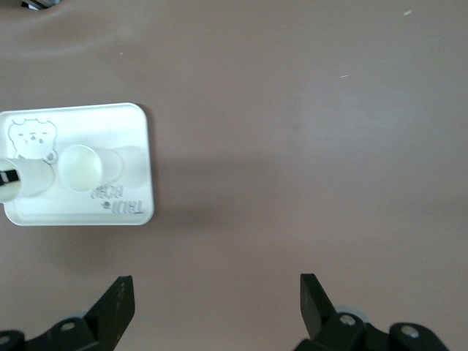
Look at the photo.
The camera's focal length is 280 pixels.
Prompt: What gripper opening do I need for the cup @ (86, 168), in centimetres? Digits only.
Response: 7.0

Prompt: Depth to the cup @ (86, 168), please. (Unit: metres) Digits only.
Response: 0.471

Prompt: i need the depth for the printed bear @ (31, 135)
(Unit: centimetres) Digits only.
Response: 53.6

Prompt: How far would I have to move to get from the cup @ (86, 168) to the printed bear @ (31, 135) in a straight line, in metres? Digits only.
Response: 0.167

